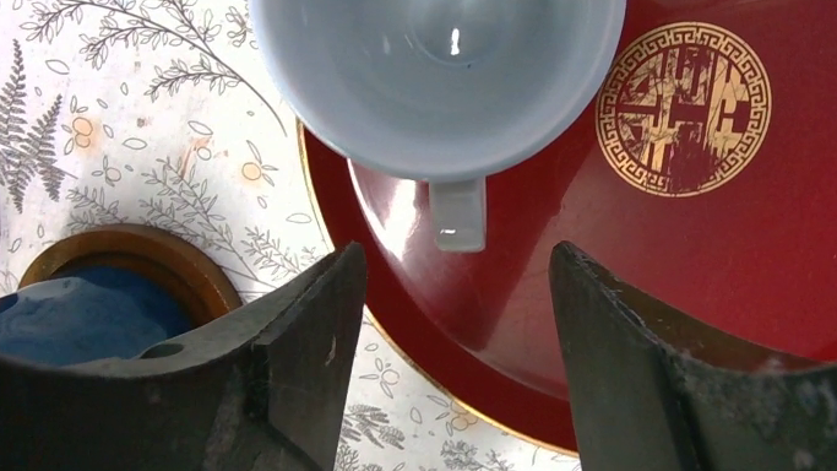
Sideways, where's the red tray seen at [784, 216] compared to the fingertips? right: 13.8 cm
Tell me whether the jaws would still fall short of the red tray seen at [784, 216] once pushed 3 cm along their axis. yes
